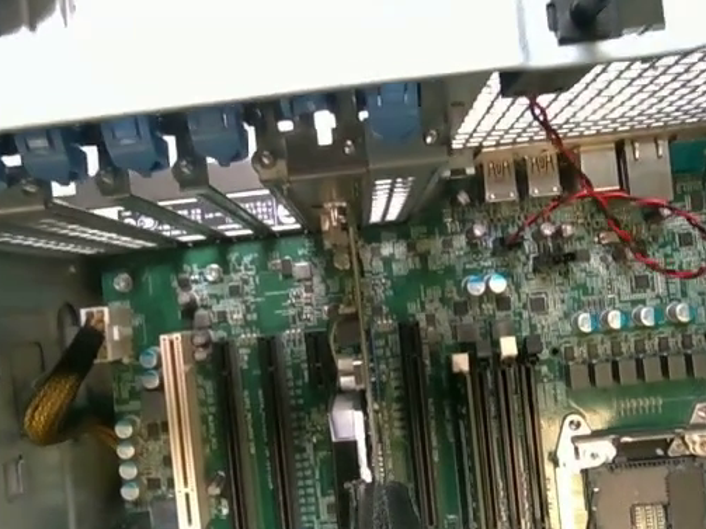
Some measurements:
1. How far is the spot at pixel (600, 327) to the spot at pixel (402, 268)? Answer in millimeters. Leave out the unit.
90
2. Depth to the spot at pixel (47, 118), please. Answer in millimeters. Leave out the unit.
98
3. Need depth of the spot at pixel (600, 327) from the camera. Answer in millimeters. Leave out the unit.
243
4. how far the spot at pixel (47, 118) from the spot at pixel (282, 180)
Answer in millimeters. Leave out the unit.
58
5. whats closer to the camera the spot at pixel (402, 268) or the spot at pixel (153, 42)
spot at pixel (153, 42)
